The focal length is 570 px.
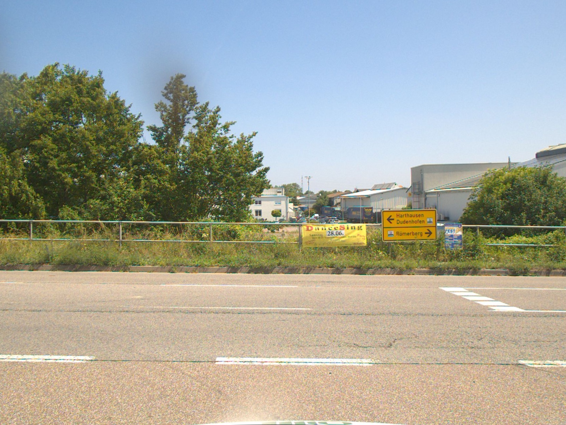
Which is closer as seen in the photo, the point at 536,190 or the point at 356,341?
the point at 356,341

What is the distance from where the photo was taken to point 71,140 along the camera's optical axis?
2333 cm

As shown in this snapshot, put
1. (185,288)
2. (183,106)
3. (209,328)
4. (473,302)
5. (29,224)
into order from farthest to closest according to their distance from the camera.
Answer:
(183,106) → (29,224) → (185,288) → (473,302) → (209,328)

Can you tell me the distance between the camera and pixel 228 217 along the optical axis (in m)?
22.9

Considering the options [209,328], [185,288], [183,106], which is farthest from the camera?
[183,106]

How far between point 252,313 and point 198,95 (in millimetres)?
14728

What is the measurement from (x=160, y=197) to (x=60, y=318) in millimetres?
13272

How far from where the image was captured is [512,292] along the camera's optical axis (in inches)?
463

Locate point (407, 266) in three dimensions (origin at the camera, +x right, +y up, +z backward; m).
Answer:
(3.50, -1.43, -16.14)

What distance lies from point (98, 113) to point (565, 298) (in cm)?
1837

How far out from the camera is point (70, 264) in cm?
1591

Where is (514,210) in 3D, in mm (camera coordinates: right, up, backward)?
(12463, 91, -30916)

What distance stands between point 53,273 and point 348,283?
783 cm

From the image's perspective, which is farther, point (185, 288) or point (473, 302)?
point (185, 288)

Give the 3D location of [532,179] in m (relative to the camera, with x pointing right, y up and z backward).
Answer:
(12.91, 1.61, -29.75)

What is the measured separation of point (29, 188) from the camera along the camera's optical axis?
66.9 feet

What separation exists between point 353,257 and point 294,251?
197 cm

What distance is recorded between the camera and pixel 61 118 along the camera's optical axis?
21.5m

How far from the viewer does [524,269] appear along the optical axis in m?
16.2

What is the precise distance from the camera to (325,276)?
15.1 metres

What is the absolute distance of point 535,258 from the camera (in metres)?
18.9

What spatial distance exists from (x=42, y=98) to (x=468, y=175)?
57.3 m
